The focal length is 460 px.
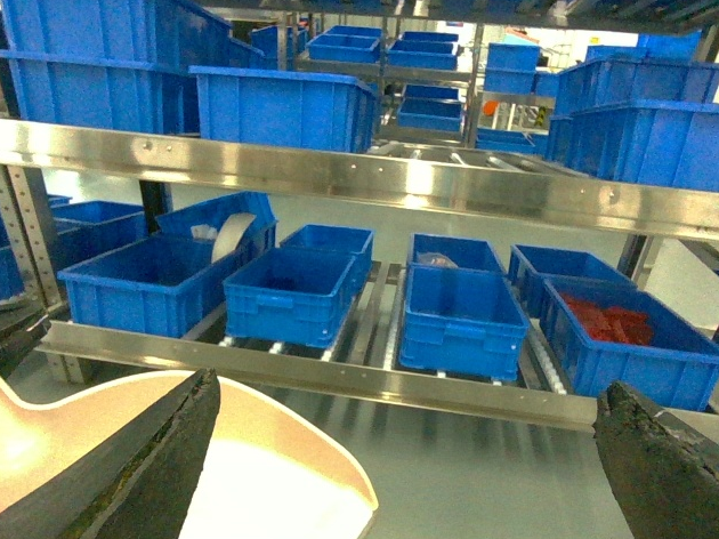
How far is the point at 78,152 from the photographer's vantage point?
1.03 m

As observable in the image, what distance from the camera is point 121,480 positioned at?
0.220 ft

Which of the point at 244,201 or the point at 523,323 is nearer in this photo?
the point at 523,323

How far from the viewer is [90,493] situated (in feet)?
0.21

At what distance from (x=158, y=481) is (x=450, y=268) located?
152.1cm

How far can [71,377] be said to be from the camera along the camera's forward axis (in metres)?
1.58

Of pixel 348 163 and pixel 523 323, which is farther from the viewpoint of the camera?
pixel 523 323

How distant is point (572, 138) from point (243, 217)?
109.0 cm

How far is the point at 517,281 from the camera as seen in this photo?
1.74m

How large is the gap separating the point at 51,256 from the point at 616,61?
169.8 cm

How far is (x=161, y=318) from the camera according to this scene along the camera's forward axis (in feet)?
4.10

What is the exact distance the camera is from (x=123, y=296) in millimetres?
1247

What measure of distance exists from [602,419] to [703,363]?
1.27 meters

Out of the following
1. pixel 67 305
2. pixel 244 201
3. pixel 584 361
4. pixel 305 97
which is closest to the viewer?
pixel 305 97

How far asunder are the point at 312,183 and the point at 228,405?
74.6 centimetres

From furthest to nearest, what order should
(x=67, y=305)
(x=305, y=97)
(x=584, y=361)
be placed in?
(x=67, y=305) > (x=584, y=361) > (x=305, y=97)

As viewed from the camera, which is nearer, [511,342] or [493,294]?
[511,342]

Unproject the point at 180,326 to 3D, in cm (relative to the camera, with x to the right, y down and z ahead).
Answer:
(-50.0, 15.9, 127.5)

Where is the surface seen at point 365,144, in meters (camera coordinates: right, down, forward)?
(0.015, -0.321, 1.181)

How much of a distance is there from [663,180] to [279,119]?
2.647 feet

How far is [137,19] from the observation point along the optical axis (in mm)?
954

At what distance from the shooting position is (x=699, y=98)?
3.837 ft

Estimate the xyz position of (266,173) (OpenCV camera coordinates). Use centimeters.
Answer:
(-20.0, -20.5, 98.1)
